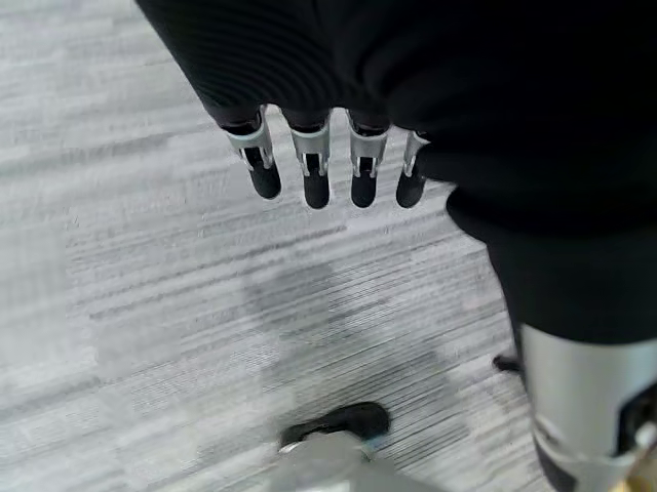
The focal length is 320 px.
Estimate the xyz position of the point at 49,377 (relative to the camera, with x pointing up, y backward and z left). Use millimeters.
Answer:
(-151, -426, 380)

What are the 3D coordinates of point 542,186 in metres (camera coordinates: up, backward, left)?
(0.012, -0.048, -0.031)

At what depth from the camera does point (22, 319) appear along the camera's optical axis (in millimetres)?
434

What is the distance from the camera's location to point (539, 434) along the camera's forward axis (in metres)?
0.10

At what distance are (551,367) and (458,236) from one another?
1.670ft

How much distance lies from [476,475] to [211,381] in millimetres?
422

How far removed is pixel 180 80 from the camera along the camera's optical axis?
0.53m

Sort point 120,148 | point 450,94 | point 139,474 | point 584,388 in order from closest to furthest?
1. point 450,94
2. point 584,388
3. point 139,474
4. point 120,148

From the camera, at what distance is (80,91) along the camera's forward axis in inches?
19.78

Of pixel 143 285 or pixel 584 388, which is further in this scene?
pixel 143 285

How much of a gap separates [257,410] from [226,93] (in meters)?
0.46

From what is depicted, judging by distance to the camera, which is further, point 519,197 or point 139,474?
point 139,474

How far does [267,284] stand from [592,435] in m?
0.44

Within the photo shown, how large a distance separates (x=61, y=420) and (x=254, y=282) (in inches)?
11.95

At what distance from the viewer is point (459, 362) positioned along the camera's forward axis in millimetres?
516

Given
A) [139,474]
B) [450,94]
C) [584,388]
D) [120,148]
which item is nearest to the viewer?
[450,94]

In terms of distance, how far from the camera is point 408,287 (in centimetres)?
52.4

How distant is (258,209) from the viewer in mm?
509

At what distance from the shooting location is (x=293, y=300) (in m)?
0.49

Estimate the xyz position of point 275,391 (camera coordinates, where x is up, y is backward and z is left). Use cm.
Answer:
(-18.3, -46.5, 8.6)

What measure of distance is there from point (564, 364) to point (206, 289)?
46.8 centimetres

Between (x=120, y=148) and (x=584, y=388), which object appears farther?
(x=120, y=148)

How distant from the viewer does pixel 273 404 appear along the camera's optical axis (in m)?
0.46
